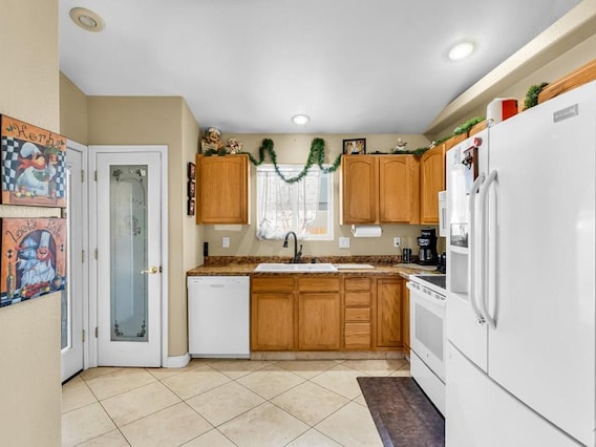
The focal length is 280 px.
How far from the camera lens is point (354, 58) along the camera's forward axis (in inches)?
96.4

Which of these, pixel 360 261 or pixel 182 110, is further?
pixel 360 261

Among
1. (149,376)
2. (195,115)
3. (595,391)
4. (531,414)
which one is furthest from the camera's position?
(195,115)

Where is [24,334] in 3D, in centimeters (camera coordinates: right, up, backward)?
(-105, -43, -109)

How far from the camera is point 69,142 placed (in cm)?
259

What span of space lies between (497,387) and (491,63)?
8.44 ft

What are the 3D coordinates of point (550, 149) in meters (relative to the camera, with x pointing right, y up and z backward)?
(0.83, 0.24, -0.94)

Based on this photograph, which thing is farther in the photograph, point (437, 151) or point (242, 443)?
point (437, 151)

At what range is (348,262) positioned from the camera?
3637mm

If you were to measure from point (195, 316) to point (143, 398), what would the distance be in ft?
2.67

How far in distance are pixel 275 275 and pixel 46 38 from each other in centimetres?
239

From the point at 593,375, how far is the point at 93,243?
11.6 feet

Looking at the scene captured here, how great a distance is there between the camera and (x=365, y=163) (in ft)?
11.1

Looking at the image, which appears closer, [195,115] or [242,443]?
[242,443]

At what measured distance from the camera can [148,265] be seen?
287 cm

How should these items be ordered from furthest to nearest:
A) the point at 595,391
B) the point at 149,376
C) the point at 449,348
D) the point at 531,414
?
the point at 149,376 > the point at 449,348 > the point at 531,414 > the point at 595,391

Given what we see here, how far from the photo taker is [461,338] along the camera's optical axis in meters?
1.45

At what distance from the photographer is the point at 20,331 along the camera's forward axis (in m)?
1.07

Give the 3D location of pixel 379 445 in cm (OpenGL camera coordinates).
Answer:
(53, -144, -183)

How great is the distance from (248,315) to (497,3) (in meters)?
3.29

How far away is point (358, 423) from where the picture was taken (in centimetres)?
204

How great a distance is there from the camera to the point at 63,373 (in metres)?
2.54

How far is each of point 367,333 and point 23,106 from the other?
3.08 metres
